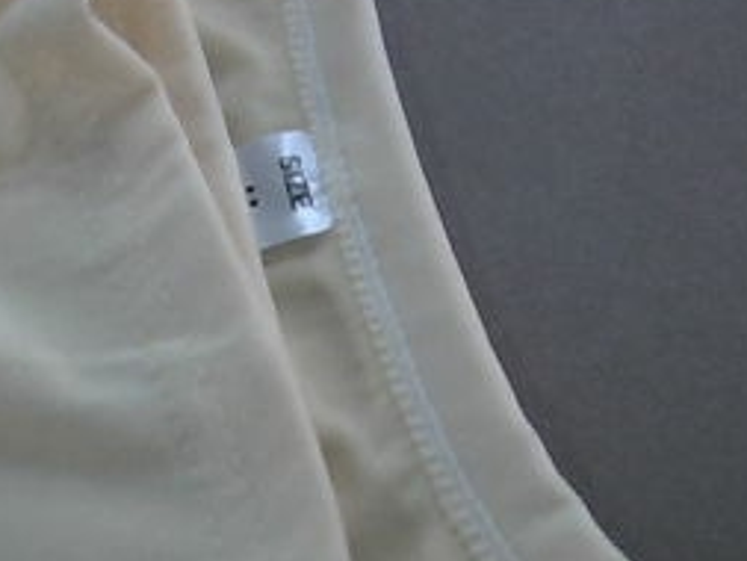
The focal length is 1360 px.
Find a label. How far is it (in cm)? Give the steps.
Pixel: (287, 196)
Endpoints: (245, 197), (319, 178)
Span in the image = sqrt((319 - 245)^2 + (197 - 178)^2) = 76 px
True span ≈ 1.2 cm
Depth = focal length * true span / span in the image = 1360 * 1.2 / 76 = 21.5 cm
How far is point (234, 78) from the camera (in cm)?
22.6
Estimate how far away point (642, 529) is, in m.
0.187
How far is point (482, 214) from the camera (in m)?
0.211
